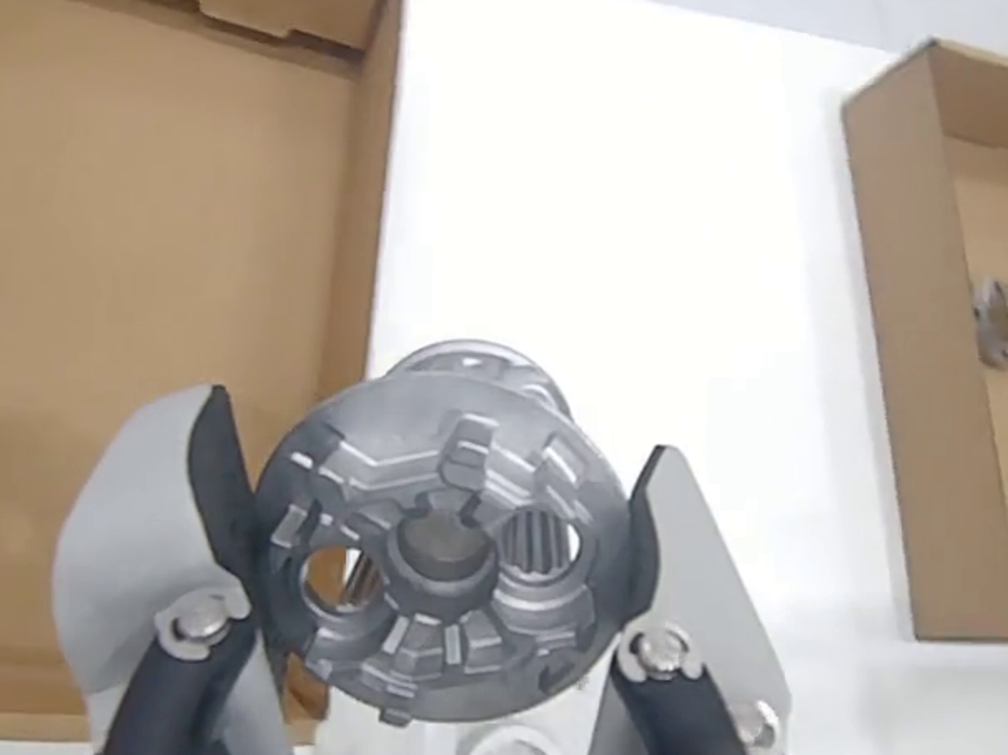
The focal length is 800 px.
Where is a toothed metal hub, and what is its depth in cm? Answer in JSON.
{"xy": [446, 557], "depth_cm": 12.3}
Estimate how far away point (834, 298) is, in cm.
43.6
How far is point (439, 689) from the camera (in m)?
0.126
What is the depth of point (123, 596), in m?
0.101
